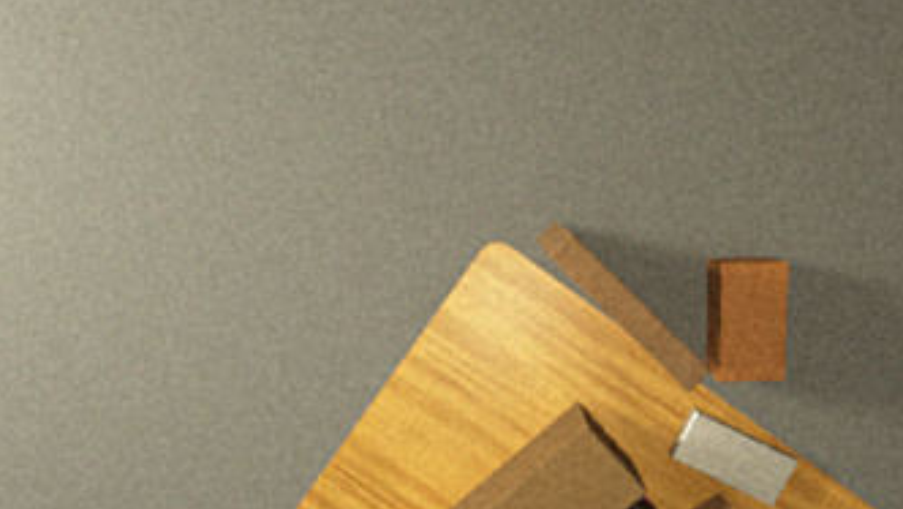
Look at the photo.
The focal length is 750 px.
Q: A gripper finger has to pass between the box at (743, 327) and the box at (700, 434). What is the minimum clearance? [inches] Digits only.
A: 1
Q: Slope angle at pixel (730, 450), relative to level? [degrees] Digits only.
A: 1
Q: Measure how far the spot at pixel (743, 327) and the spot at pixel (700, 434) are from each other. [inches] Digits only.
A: 3
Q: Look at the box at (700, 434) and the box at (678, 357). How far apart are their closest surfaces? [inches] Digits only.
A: 2
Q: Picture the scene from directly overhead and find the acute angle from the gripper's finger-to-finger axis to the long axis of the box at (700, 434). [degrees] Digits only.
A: 26
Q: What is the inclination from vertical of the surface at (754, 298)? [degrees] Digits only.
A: 90
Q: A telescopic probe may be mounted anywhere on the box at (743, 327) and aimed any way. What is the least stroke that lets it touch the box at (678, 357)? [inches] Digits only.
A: 1
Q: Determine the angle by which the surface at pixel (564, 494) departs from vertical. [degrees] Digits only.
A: 90
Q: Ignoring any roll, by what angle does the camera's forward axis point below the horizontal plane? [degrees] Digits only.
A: 84
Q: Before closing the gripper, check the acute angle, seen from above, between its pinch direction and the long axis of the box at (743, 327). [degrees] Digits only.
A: 88
